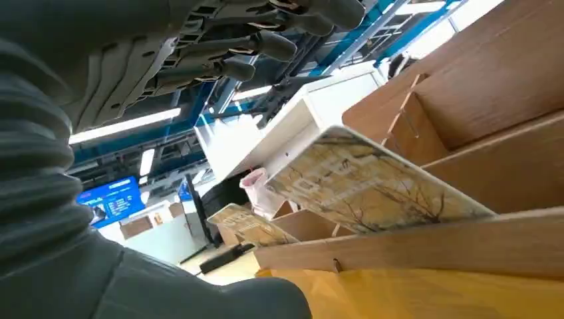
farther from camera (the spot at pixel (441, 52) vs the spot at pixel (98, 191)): the spot at pixel (98, 191)
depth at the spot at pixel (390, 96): 24.4 cm
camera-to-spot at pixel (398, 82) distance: 23.8 cm
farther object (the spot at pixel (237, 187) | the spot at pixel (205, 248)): the spot at pixel (205, 248)
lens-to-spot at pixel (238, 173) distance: 105.4 cm
